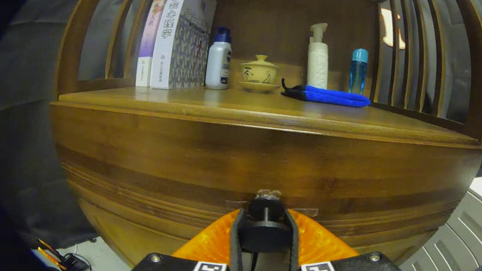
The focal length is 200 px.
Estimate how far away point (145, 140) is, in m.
0.136
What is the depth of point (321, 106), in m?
0.242
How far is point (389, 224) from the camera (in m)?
0.155
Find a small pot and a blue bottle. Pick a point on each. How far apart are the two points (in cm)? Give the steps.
Small pot: at (260, 71), depth ≈ 34.4 cm
Blue bottle: at (359, 54), depth ≈ 35.1 cm
Gap in the image plane ≈ 21.6 cm
Depth gap = 35.1 - 34.4 = 0.7 cm
Total distance = √(gap in the image plane² + depth gap²) = √(21.6² + 0.7²) = 21.6 cm
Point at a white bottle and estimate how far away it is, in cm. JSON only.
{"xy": [316, 48], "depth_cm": 36.9}
